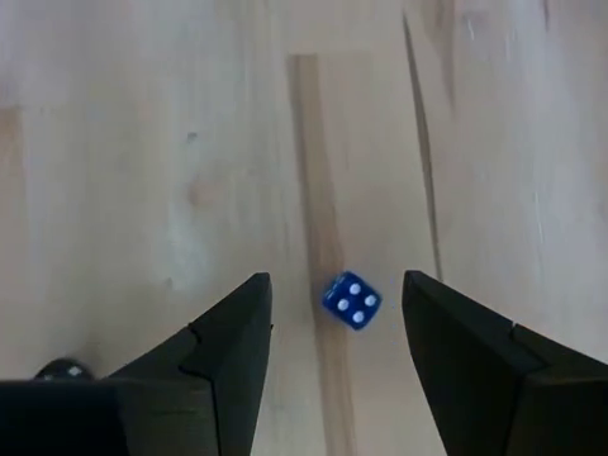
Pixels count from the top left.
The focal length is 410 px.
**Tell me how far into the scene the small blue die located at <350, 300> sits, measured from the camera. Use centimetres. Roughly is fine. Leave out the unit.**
13

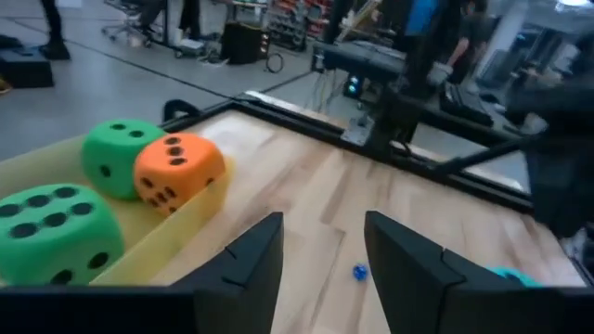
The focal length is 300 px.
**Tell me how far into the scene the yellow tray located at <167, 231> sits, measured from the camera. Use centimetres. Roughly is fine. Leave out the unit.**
29

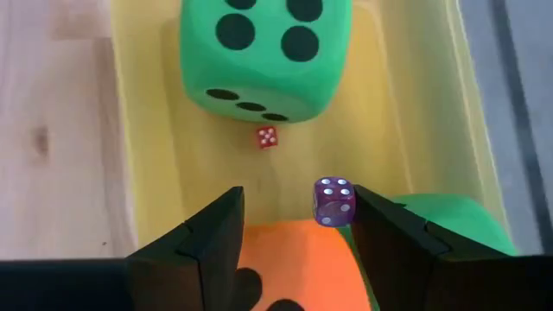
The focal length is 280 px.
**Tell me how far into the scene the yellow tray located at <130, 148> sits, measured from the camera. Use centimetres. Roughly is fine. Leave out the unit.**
19

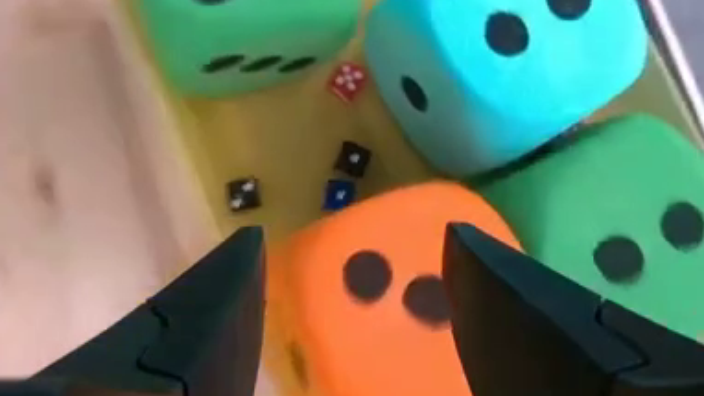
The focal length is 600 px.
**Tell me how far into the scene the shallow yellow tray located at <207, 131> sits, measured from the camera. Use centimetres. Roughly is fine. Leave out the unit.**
27

